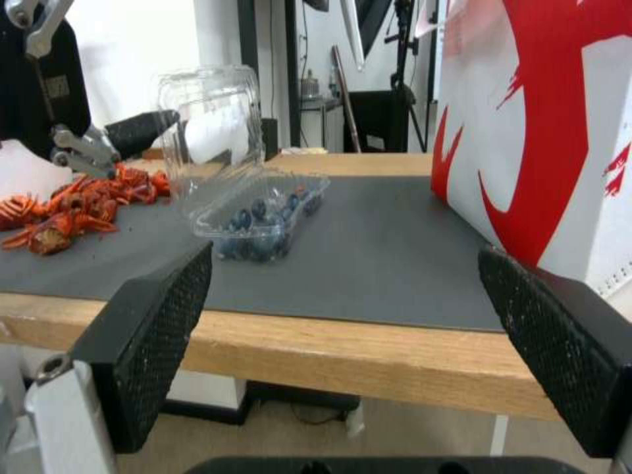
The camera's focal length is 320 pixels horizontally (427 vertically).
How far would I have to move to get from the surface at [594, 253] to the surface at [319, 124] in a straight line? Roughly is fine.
175 cm

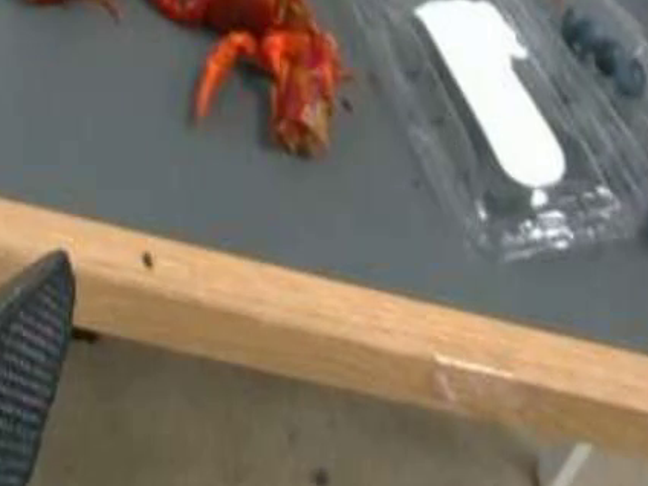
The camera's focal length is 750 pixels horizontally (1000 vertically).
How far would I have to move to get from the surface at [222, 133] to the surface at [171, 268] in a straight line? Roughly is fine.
7 cm

